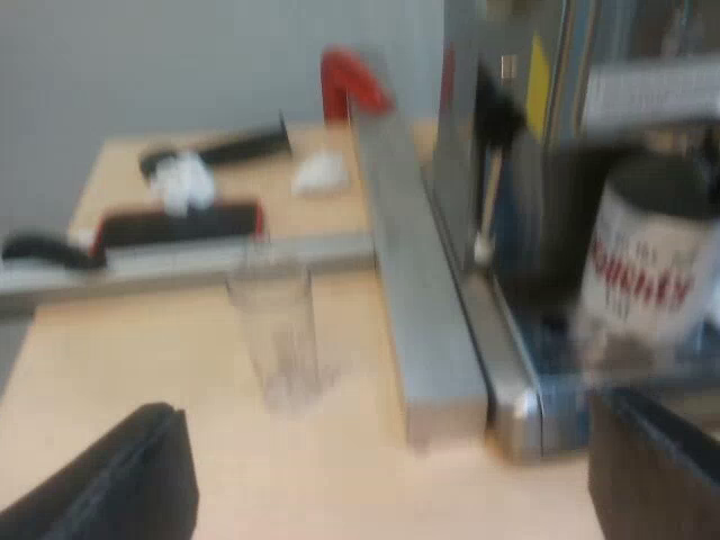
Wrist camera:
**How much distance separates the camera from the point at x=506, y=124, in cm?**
39.8

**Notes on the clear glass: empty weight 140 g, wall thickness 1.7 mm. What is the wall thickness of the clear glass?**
The wall thickness of the clear glass is 1.7 mm.

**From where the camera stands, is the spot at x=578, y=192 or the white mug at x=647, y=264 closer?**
white mug at x=647, y=264

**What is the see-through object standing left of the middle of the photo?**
A clear drinking glass

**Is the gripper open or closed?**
The gripper is open, with its two dark fingers spread wide apart.

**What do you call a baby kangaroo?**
A joey

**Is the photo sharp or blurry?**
The photo is blurry all over, so fine details are hard to make out.

